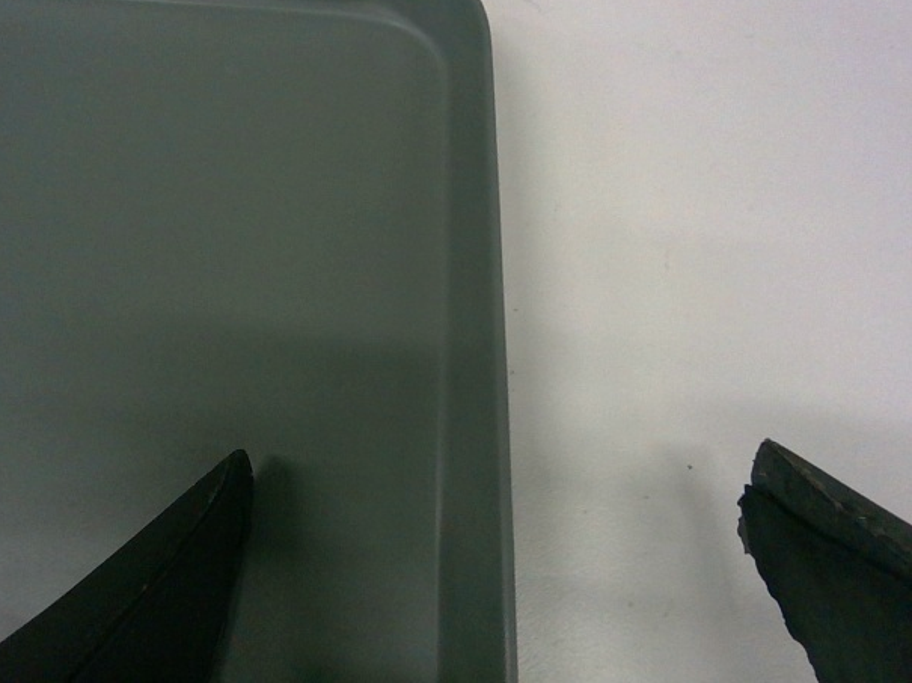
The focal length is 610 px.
How far to go forward till I'm level with the tray at column 223, row 226 (centimeters)? Approximately 4.3 centimetres.
Determine the lateral and vertical displacement of the end effector required to align it with the tray at column 223, row 226 in the gripper's frame. Answer in centimeters. Left 5.5 centimetres; up 2.6 centimetres.
